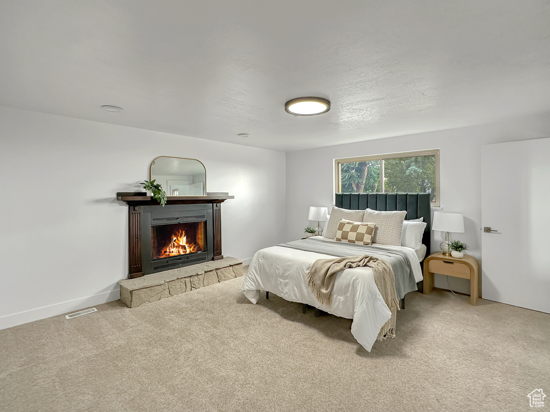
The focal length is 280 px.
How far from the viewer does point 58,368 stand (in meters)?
2.28

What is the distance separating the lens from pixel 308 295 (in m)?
3.02

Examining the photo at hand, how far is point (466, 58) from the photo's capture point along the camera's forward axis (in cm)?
192

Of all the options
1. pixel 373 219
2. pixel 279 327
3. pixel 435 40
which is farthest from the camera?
pixel 373 219

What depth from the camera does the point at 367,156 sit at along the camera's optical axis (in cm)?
497

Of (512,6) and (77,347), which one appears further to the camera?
(77,347)

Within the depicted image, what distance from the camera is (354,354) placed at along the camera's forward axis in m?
2.44

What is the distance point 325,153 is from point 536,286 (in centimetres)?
367

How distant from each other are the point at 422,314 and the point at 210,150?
3.92 m

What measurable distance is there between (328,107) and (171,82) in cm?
151

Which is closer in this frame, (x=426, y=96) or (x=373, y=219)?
(x=426, y=96)

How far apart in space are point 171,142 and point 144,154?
0.47m

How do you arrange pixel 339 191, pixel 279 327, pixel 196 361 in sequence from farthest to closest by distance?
1. pixel 339 191
2. pixel 279 327
3. pixel 196 361

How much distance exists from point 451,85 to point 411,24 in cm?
115

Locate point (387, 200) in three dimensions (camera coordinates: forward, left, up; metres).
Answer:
(4.55, -1.84, 0.09)

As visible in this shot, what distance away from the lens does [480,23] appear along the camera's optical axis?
1516mm

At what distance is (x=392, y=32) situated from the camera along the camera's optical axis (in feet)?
5.26

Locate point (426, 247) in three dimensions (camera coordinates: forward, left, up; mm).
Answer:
(4169, -2279, -625)

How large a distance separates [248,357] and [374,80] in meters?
2.56

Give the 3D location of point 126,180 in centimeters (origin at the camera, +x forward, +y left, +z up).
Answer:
(385, 206, 35)

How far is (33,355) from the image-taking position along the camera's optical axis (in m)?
2.46

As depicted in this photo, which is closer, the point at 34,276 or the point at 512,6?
the point at 512,6

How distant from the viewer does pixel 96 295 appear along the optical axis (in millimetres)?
3601
